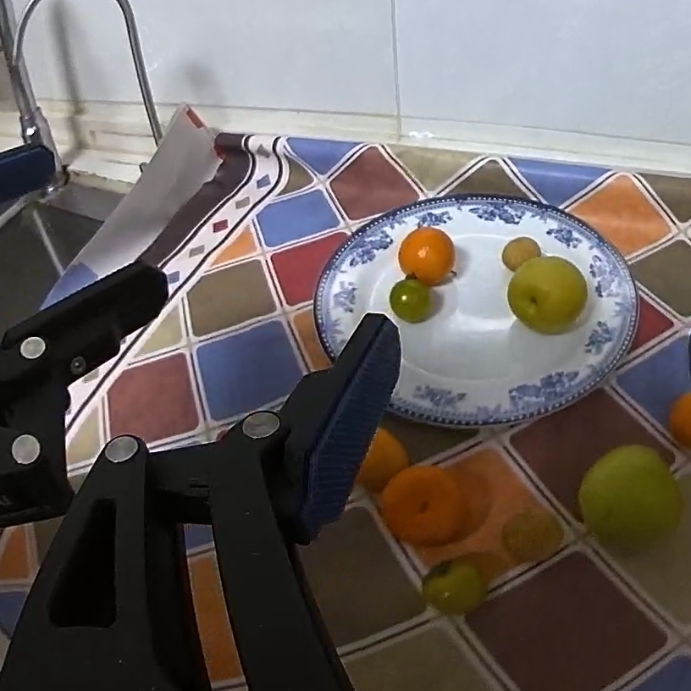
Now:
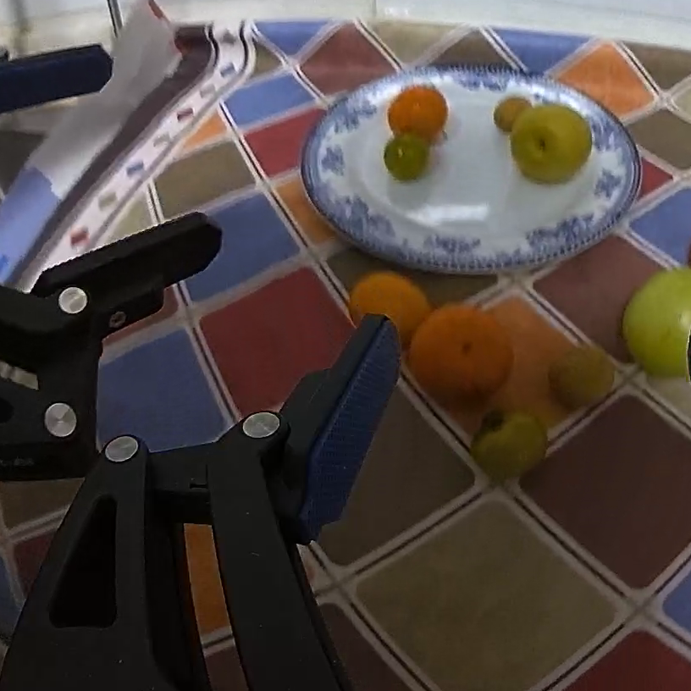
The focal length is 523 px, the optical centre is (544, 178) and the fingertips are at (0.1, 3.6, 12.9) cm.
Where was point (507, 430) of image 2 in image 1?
[451, 579]
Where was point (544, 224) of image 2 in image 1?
[529, 380]
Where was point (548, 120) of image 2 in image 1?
[539, 278]
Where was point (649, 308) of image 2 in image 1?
[600, 483]
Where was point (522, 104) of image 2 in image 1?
[529, 246]
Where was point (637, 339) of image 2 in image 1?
[588, 507]
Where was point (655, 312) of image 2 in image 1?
[604, 487]
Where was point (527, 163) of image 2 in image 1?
[520, 315]
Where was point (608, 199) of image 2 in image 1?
[597, 354]
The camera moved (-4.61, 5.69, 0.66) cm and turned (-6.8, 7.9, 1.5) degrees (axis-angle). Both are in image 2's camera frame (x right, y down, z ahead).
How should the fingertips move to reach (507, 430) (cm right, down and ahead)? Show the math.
Match in image 1: (451, 579)
Lens distortion: too large to triangulate
Depth by eye ≈ 17.4 cm
Right of the camera ≈ -1.4 cm
Down from the camera ≈ 9.2 cm
Offset = (right, down, depth) − fingertips = (-1.4, 9.2, 17.4) − (0.1, 3.6, 12.9) = (-1.5, 5.6, 4.5) cm
Between the fingers? no
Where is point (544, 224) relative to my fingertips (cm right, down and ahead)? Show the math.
Match in image 1: (529, 380)
Lens distortion: too large to triangulate
Depth by eye ≈ 28.9 cm
Right of the camera = (x − centre x) × depth / focal length = (544 − 544) × 28.9 / 523 = 0.0 cm
Down from the camera = (y − centre y) × depth / focal length = (224 − 178) × 28.9 / 523 = 2.5 cm
Offset = (right, down, depth) − fingertips = (0.0, 2.5, 28.9) − (0.1, 3.6, 12.9) = (-0.1, -1.1, 16.0) cm
Between the fingers? no
